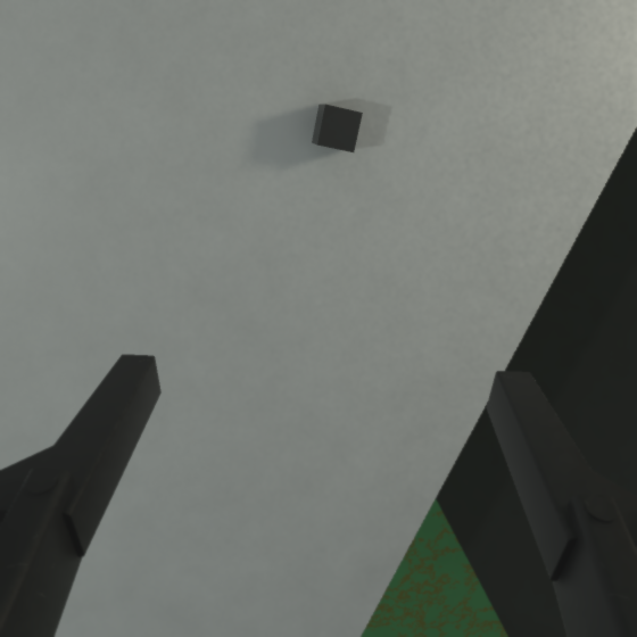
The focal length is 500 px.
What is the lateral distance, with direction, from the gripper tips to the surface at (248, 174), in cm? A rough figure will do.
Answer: left: 5
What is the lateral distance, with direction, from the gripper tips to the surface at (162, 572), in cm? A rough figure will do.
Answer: left: 14
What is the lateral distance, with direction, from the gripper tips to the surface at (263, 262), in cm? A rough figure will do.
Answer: left: 5
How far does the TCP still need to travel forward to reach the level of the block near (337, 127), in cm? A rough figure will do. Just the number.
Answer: 22
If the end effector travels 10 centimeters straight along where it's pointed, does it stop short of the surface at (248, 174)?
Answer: Yes.
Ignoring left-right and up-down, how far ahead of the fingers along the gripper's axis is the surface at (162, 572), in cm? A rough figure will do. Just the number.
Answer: 16
